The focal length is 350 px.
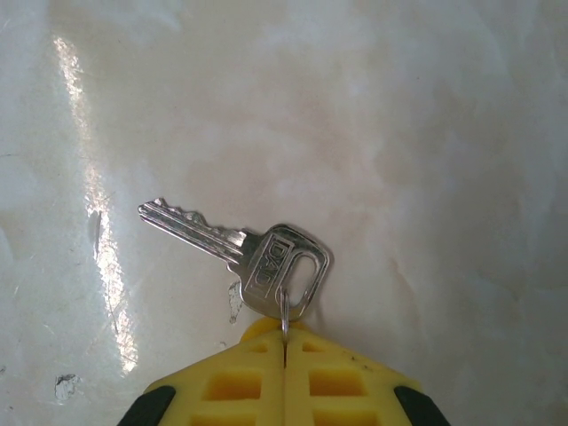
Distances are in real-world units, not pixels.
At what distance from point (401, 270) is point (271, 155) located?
0.160 ft

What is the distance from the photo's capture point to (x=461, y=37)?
9.6 cm

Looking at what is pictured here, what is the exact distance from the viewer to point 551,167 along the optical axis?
0.099 meters

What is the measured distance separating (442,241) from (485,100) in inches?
1.63

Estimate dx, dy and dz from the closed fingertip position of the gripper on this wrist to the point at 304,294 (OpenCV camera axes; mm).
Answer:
(5, -14, 5)

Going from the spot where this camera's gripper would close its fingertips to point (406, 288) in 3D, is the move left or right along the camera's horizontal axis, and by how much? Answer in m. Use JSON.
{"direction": "right", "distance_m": 0.034}

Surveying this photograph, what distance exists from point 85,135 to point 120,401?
75mm

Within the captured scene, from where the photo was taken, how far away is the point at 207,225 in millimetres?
96

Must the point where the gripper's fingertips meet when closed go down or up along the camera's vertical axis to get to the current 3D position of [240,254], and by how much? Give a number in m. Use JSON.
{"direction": "up", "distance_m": 0.025}

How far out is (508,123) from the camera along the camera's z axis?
0.321 feet

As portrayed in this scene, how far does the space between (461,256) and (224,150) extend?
0.073 meters

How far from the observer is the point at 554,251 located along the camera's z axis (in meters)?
0.100

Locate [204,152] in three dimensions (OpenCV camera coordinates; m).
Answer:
(-0.022, -0.018, 0.095)

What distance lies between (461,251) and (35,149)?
0.397ft

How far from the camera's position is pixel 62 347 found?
3.79 inches

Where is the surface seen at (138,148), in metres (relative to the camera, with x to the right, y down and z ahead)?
(-0.040, -0.019, 0.094)

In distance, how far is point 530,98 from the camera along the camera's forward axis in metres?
0.098

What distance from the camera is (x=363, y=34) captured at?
0.095 m

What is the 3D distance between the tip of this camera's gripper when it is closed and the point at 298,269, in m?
0.021

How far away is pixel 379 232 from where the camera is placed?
0.098m

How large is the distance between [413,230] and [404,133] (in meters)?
0.027

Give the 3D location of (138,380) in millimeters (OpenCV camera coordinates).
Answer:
(-41, 46, 98)
